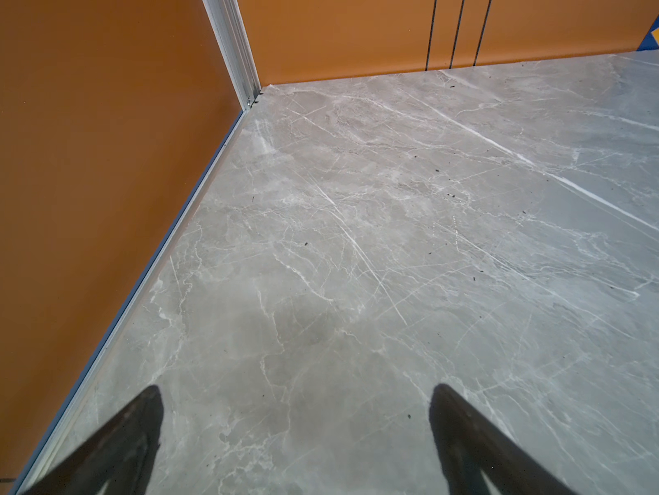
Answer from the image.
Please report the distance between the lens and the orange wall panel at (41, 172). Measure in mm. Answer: 230mm
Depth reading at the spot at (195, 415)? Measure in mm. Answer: 218mm
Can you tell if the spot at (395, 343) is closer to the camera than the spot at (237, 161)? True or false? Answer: true
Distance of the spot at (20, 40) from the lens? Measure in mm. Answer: 210mm
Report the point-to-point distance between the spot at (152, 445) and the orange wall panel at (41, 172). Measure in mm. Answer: 289mm
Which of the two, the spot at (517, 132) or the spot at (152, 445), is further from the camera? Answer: the spot at (517, 132)
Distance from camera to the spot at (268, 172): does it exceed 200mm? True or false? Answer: true
